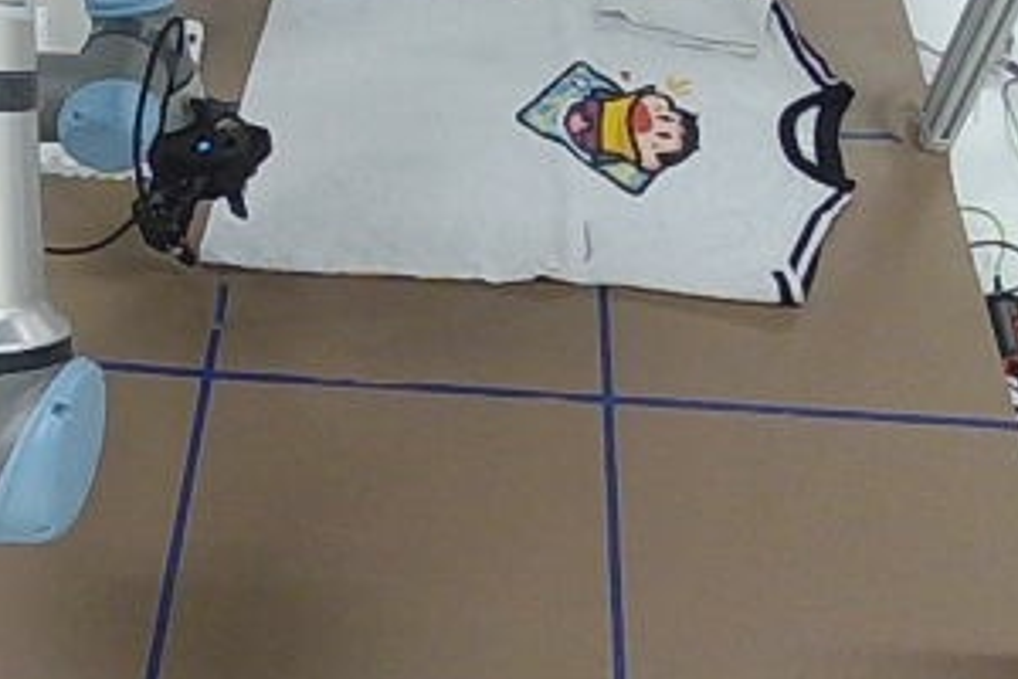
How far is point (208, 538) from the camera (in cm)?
115.0
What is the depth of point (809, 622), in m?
1.100
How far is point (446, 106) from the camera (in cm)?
147.5
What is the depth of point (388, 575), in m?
1.123
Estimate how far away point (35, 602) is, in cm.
110.8
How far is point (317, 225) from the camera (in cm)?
136.9
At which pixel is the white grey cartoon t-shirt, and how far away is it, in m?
(398, 117), 1.466 m
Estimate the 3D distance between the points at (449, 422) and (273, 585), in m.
0.243
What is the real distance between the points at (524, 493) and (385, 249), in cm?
33.2
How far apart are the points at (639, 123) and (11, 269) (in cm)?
93.4
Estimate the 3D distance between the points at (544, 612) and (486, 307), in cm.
35.1
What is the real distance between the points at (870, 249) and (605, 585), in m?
0.524
